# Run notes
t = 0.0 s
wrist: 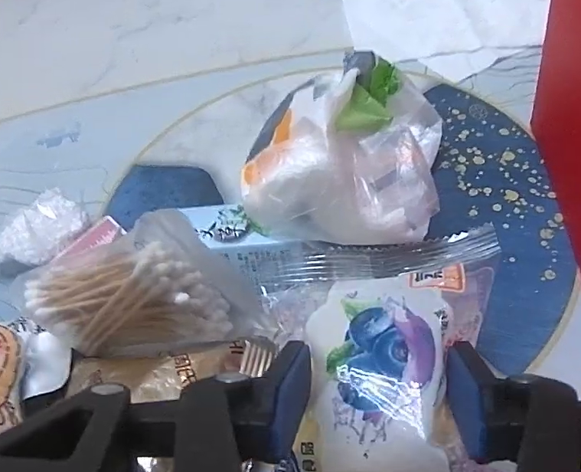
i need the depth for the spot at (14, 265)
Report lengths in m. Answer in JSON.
{"estimate_m": 0.286}
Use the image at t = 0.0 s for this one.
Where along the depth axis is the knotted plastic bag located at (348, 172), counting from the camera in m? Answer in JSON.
{"estimate_m": 0.213}
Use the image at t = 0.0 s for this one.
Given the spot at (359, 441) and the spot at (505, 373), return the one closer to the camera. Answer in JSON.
{"estimate": "spot at (359, 441)"}
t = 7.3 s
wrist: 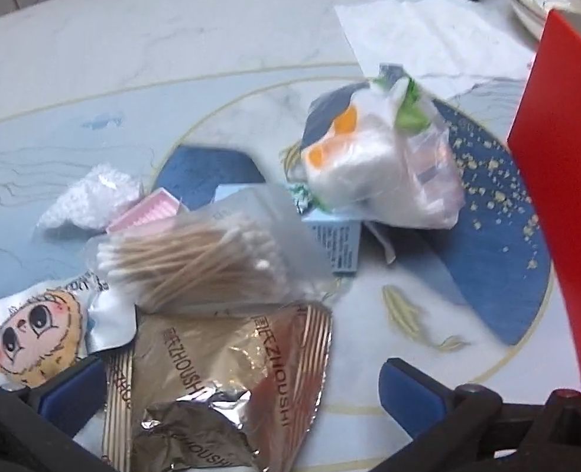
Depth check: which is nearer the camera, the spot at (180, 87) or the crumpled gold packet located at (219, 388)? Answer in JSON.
{"estimate": "crumpled gold packet located at (219, 388)"}
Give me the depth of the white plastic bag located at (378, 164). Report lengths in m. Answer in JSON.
{"estimate_m": 0.183}
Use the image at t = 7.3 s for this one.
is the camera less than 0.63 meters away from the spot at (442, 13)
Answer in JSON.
{"estimate": true}
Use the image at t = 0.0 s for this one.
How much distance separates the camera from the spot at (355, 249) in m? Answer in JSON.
{"estimate_m": 0.223}
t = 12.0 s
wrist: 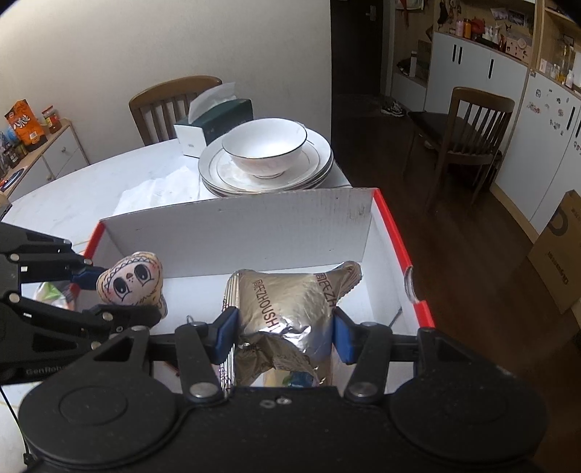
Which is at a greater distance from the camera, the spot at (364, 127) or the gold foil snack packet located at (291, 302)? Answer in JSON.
{"estimate": "spot at (364, 127)"}
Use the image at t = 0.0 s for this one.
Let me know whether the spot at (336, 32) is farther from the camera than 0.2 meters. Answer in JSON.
{"estimate": true}
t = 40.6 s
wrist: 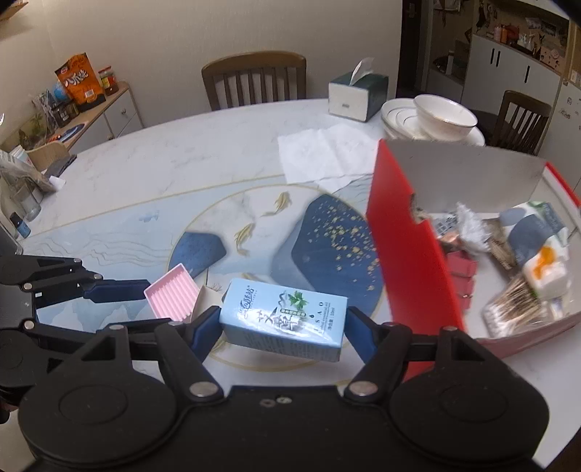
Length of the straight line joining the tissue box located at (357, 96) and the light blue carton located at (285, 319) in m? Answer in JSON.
{"estimate_m": 0.473}
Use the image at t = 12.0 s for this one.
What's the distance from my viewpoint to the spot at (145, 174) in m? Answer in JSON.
{"estimate_m": 0.477}
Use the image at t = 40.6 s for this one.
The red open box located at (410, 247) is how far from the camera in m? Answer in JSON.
{"estimate_m": 0.194}
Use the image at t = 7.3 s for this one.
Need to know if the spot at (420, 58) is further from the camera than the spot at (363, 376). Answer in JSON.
{"estimate": true}
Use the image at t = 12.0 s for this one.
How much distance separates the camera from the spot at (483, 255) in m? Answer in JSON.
{"estimate_m": 1.168}
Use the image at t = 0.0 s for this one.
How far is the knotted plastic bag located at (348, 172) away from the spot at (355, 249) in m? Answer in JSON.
{"estimate_m": 0.031}
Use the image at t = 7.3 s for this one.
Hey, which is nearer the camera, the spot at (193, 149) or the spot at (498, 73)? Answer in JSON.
{"estimate": "spot at (193, 149)"}
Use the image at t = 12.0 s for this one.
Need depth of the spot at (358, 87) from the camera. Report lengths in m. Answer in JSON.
{"estimate_m": 2.510}
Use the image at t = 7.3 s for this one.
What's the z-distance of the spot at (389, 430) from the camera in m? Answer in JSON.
{"estimate_m": 0.173}
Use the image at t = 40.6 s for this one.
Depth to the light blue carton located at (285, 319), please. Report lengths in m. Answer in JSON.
{"estimate_m": 0.128}
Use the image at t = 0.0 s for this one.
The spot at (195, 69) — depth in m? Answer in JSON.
{"estimate_m": 0.380}
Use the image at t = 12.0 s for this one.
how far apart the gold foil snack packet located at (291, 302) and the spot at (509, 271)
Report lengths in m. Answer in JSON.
{"estimate_m": 1.549}
